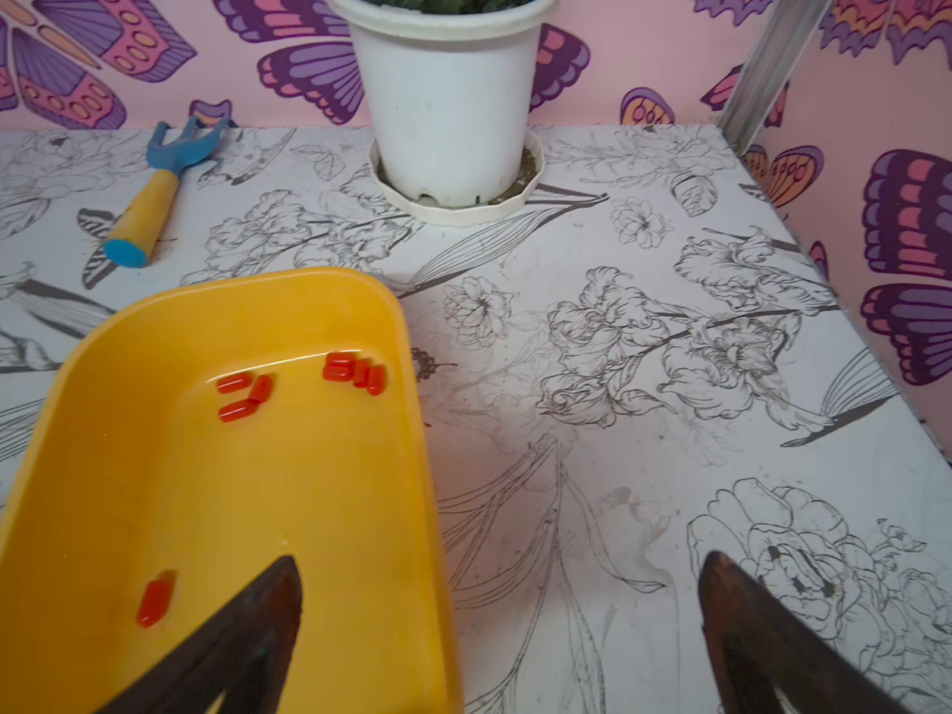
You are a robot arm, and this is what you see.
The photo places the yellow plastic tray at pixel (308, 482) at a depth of 231 mm.
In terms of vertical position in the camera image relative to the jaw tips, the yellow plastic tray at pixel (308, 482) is further up.
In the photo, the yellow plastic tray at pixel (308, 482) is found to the left of the gripper.
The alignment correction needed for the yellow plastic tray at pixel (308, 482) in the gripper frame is 110 mm left and 79 mm down.
